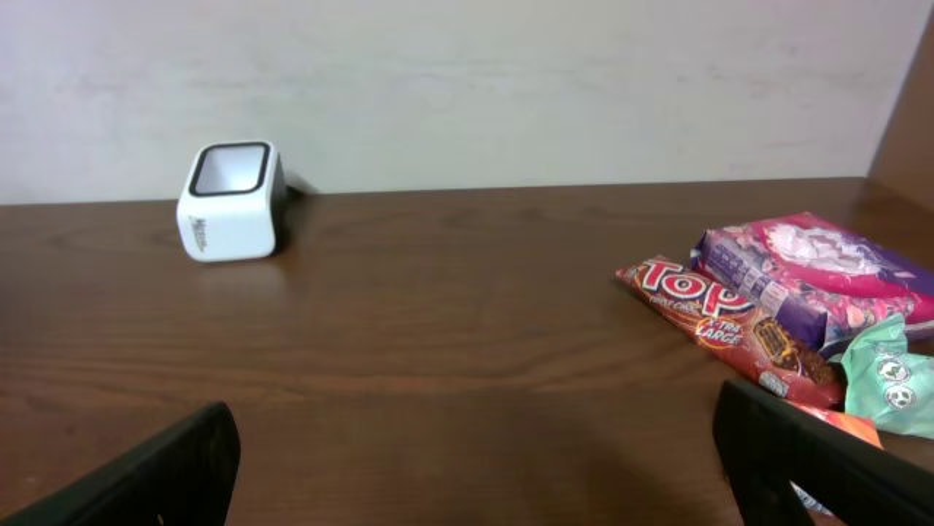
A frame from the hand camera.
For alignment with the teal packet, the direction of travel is right.
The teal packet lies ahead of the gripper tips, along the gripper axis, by 14.8cm.
